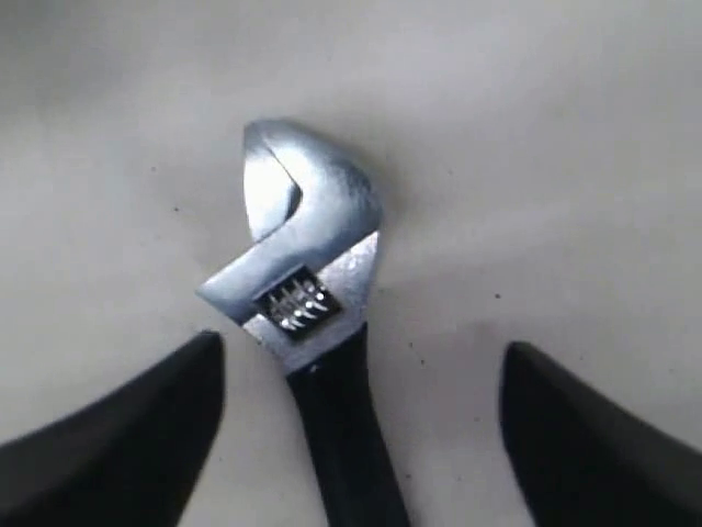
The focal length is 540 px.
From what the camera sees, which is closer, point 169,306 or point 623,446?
point 623,446

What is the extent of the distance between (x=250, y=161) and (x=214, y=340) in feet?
0.127

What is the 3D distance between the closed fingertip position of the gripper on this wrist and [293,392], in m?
0.016

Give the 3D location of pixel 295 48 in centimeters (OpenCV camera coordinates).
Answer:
(-1.3, -4.6, 12.8)

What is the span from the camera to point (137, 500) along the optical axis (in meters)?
0.079

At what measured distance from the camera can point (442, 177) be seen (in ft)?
0.431

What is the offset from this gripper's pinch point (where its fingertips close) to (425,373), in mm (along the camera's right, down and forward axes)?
(18, 0, 21)

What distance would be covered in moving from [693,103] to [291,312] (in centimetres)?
10.3

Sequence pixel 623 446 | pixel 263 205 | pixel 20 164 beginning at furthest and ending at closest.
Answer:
pixel 20 164, pixel 263 205, pixel 623 446

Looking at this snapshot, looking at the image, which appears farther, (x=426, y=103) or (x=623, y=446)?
(x=426, y=103)

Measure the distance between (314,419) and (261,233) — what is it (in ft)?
0.152

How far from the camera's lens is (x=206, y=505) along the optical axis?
151mm

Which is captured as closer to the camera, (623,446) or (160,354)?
(623,446)

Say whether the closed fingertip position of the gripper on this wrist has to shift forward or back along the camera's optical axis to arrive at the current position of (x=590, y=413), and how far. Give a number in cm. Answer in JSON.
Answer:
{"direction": "back", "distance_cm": 3.4}

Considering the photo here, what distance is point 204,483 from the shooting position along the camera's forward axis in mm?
150

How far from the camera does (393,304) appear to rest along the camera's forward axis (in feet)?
0.453

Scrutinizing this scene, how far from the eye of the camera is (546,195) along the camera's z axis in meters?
0.131

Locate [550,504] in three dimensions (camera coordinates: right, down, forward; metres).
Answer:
(0.035, 0.046, 0.096)

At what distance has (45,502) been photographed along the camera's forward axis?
0.055 meters

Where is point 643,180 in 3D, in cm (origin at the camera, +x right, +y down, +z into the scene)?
(6.9, -1.5, 12.9)

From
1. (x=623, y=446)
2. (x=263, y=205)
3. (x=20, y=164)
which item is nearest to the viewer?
(x=623, y=446)

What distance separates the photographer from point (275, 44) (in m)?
0.128

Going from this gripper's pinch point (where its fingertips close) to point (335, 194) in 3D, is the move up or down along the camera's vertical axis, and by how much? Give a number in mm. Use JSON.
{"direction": "up", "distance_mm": 44}

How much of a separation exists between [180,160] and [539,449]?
102 mm

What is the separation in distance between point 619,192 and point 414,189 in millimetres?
48

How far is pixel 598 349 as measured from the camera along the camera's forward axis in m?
0.137

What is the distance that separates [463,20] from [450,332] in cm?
7.5
